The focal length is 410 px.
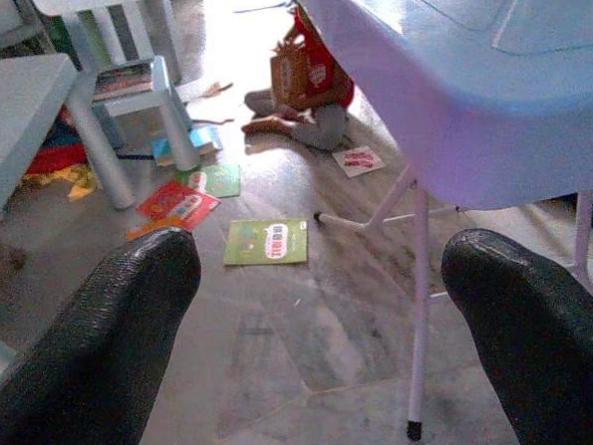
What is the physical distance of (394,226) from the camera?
104.6cm

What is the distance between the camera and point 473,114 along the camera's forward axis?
0.448 feet

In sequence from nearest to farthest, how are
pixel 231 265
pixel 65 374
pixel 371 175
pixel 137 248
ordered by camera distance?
1. pixel 65 374
2. pixel 137 248
3. pixel 231 265
4. pixel 371 175

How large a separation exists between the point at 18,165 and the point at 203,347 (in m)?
0.487

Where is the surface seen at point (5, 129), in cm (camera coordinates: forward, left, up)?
(69.8, 50.7, 16.2)

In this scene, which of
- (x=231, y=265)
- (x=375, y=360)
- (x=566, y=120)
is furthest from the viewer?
(x=231, y=265)

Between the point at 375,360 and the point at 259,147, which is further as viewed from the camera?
the point at 259,147

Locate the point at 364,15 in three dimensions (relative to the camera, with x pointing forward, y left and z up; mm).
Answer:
(215, -36, 111)

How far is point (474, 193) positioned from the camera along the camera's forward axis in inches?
6.11

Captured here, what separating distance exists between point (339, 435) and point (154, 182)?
871 millimetres

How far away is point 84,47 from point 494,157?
4.441 ft

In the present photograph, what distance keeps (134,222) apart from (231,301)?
0.397 meters

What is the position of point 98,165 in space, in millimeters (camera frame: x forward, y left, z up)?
(1061, 525, 150)

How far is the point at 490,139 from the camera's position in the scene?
0.453 ft

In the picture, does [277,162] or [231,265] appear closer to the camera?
[231,265]

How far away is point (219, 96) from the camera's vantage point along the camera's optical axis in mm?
1490

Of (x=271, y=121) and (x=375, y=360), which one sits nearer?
(x=375, y=360)

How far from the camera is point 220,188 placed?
117.8 centimetres

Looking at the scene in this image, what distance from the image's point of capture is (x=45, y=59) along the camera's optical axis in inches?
35.95

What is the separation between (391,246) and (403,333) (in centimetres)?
23.6

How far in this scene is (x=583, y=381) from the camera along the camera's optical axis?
0.060m

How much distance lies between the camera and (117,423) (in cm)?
6.4

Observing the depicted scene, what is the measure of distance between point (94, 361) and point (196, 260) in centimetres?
4.5
